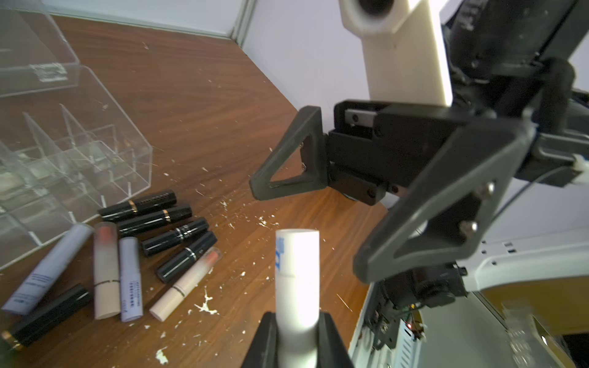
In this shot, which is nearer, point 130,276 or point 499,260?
point 130,276

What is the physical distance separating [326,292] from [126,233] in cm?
29.6

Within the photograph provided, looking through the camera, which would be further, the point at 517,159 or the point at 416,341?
the point at 416,341

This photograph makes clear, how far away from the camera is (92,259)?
219 millimetres

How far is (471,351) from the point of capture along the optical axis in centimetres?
47.1

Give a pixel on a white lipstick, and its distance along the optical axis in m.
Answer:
(298, 280), 0.081 m

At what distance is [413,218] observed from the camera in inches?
3.15

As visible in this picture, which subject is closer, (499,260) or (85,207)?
(85,207)

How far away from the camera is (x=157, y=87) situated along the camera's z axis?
38.5cm

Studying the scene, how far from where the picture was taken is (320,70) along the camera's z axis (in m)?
0.598

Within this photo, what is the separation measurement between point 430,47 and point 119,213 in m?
0.314

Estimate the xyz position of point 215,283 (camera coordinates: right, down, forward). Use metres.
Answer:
(-0.104, 0.101, 0.270)

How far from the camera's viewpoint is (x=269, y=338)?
7.5 cm

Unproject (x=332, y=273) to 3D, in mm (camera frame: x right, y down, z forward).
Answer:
(71, 126, 382)

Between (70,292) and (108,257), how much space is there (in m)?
0.036

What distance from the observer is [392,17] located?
0.336 ft

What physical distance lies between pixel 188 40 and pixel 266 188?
580mm

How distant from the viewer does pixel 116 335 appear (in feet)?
0.655
